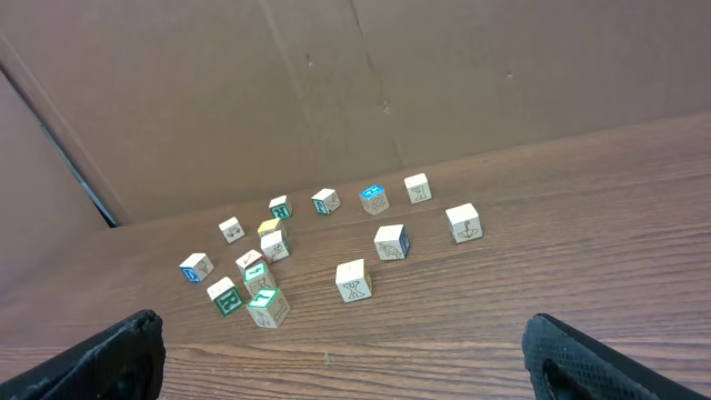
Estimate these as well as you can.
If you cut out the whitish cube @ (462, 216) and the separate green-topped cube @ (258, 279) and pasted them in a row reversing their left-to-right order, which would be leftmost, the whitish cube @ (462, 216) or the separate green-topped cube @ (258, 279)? The whitish cube.
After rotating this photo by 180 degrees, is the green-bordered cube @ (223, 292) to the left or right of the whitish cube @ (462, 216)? Right.
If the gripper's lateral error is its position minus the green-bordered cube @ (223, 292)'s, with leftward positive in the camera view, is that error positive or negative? Negative.
